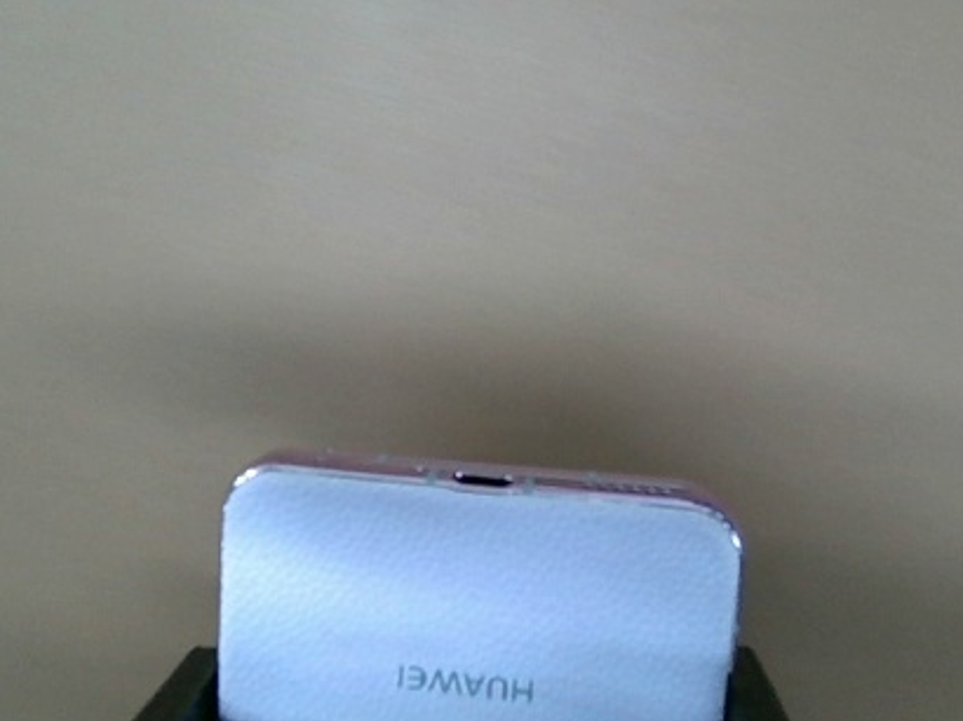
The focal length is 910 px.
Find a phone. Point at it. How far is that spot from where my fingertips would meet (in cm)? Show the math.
Where the fingertips would meet: at (471, 678), depth ~ 16.4 cm
Phone: at (477, 654), depth ~ 12.9 cm
Ahead = object depth - fingertip depth = 12.9 - 16.4 = -3.5 cm
Right of the fingertips ~ 0.3 cm
Down from the fingertips ~ -1.7 cm
Straight-line distance = sqrt(ahead**2 + right**2 + down**2) = sqrt((-3.5)**2 + 0.3**2 + (-1.7)**2) = 3.9 cm
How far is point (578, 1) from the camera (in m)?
0.209
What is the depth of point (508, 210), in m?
0.215
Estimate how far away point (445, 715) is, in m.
0.130
